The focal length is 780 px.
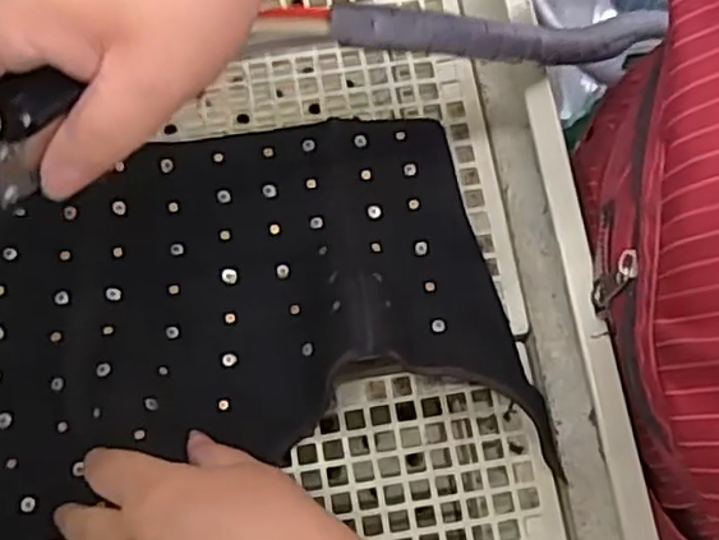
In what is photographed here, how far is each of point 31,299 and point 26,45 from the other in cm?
20.3

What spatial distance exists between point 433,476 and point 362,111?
0.21m

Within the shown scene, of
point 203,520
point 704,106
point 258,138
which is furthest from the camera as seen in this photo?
point 258,138

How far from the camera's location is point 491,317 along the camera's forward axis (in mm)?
410

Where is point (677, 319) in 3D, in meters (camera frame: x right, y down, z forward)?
(0.099, 0.016, 0.242)

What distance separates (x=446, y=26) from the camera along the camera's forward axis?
13.52 inches

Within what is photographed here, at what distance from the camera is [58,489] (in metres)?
0.38

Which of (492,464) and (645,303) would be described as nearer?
(645,303)

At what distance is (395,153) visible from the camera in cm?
43.8

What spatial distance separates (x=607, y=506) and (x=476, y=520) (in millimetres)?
67

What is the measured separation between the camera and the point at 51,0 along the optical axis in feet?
0.75

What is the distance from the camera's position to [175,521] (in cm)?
30.0

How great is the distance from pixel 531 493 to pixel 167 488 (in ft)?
0.61

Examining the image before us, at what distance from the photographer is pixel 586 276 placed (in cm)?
38.4

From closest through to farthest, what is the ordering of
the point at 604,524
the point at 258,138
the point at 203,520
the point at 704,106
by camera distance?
the point at 704,106 < the point at 203,520 < the point at 604,524 < the point at 258,138

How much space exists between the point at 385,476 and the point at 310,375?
0.210 feet

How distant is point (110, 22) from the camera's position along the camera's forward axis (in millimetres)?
236

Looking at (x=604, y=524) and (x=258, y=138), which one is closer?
(x=604, y=524)

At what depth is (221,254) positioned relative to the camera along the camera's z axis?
42.0 centimetres

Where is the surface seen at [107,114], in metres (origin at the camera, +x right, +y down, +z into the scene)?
(-0.079, -0.048, 0.249)

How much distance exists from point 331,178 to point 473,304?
0.342 ft

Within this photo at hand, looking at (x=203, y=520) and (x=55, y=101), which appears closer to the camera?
(x=55, y=101)

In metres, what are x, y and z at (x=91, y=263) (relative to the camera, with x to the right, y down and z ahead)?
(-0.142, -0.002, 0.413)
